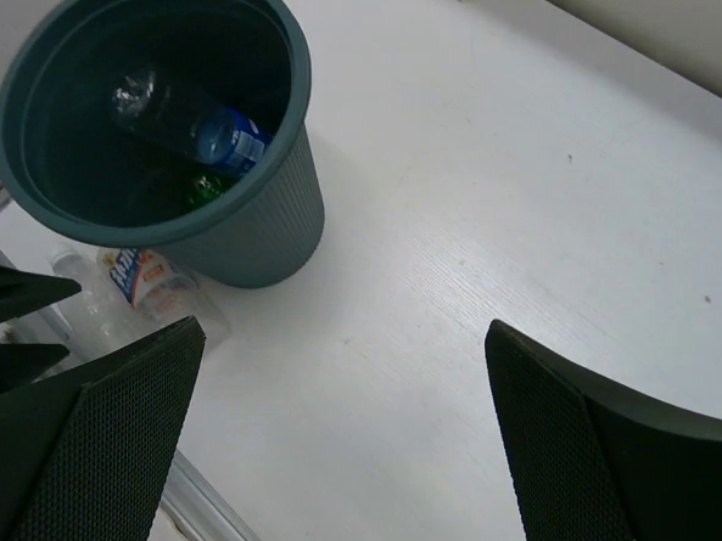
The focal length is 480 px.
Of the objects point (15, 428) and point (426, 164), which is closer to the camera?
point (15, 428)

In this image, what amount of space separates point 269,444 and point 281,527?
79 millimetres

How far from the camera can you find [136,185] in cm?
46.1

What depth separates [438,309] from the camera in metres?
0.51

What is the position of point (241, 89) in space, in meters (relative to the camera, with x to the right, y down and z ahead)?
(-0.115, -0.174, 0.458)

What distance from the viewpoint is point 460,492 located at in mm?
451

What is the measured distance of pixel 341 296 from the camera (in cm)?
52.1

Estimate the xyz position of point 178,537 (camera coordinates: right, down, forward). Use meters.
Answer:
(-0.180, 0.264, 0.463)

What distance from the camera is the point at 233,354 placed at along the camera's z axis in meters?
0.52

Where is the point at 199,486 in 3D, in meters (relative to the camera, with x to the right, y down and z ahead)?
(-0.165, 0.222, 0.482)

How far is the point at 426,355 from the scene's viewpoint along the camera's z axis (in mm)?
492

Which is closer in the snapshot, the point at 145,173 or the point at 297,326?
the point at 145,173

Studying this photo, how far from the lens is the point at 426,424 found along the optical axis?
0.47 m

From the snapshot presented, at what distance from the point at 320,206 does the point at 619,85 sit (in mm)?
376

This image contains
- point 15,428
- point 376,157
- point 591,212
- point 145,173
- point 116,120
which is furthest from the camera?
point 376,157

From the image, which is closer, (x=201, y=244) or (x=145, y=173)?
(x=201, y=244)

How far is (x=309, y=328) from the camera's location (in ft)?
1.69

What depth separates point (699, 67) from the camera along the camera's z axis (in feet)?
1.77

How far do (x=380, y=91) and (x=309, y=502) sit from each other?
0.47 metres

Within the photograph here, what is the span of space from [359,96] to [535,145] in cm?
21.9

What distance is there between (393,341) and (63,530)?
0.43m

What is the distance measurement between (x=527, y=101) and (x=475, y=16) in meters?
0.14

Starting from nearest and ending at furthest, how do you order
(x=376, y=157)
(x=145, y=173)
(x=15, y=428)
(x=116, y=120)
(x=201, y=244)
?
(x=15, y=428) → (x=201, y=244) → (x=116, y=120) → (x=145, y=173) → (x=376, y=157)
